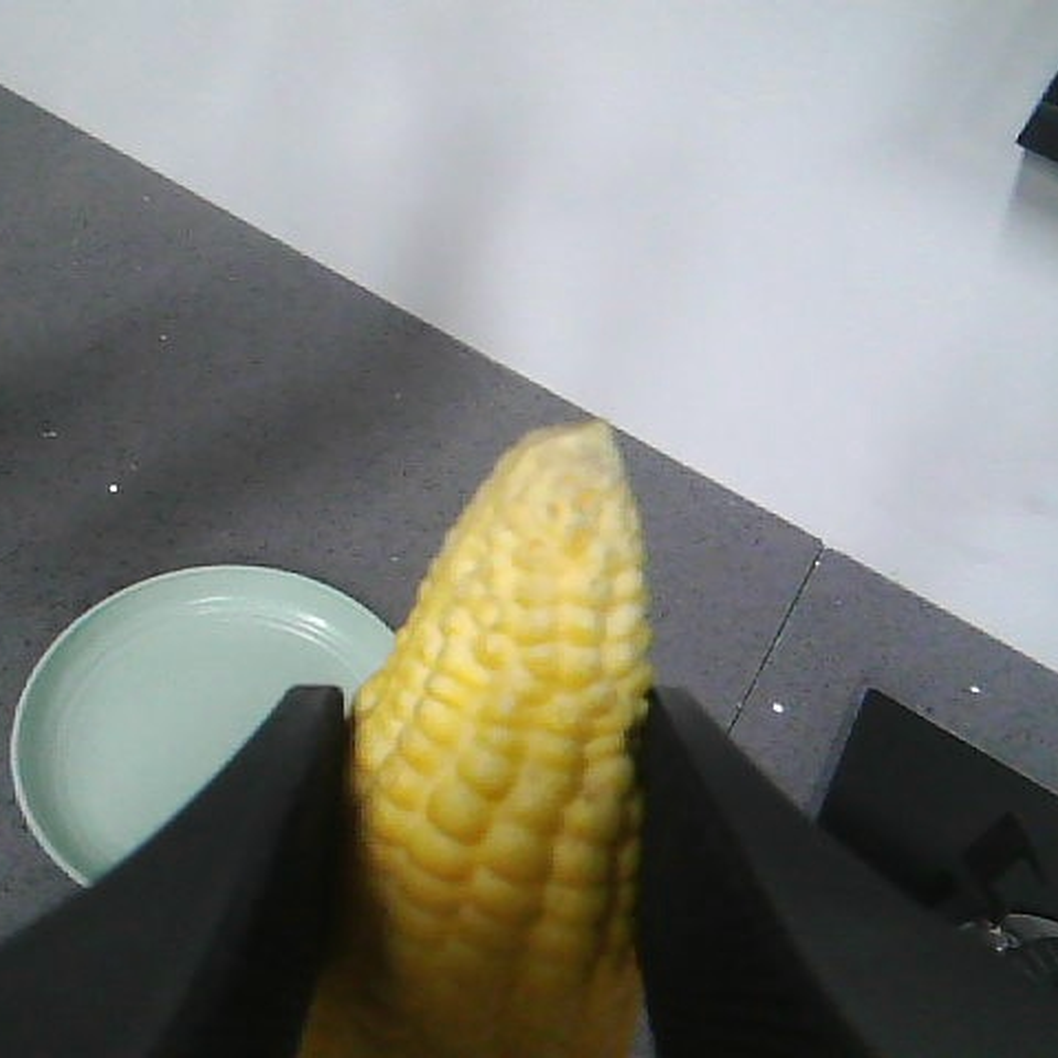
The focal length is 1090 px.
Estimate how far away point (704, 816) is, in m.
0.090
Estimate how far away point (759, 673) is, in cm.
66.4
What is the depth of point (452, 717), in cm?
11.1
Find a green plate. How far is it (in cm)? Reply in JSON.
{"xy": [153, 708], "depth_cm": 54.9}
